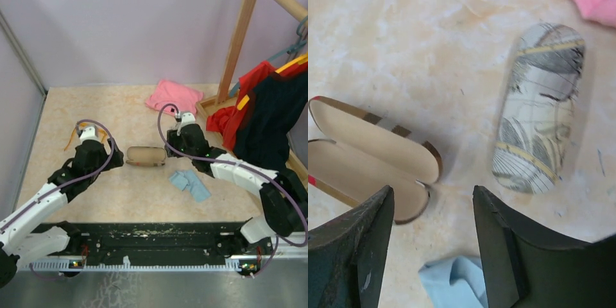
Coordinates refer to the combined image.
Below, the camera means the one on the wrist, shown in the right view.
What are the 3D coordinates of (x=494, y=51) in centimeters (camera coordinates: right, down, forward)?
(3.5, -11.1, 27.5)

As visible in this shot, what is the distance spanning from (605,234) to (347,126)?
0.905 feet

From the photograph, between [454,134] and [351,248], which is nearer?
[351,248]

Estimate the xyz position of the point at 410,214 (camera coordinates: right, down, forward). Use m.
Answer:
(-0.046, 0.054, 0.222)

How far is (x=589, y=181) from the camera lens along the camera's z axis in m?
0.243

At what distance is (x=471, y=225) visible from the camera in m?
0.254

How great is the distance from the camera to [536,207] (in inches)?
9.73

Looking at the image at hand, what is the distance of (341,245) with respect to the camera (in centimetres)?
6.4

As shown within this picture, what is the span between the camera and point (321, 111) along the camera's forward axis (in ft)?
0.835

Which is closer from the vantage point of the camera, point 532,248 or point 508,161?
point 532,248

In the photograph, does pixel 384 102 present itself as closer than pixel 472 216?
No

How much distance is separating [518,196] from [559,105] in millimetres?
92

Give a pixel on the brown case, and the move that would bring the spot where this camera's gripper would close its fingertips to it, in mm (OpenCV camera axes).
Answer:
(364, 156), offset (-96, -18, 134)

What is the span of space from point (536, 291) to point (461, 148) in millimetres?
207

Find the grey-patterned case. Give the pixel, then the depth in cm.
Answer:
(541, 106), 22.1 cm

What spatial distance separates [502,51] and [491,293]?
240 mm

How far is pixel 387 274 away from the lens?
25.9 cm

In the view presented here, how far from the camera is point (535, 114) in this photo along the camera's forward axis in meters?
0.220

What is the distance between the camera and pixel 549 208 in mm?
245
